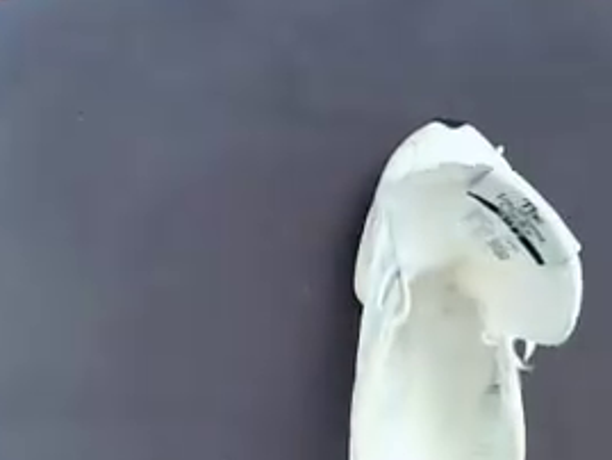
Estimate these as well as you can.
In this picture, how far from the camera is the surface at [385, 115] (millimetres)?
354 mm
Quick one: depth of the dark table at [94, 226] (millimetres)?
362 mm
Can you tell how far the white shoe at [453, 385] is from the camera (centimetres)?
19.5 cm
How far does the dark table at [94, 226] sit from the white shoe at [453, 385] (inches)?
11.7 in
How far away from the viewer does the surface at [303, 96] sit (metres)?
0.372 m
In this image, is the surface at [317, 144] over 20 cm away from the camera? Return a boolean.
True
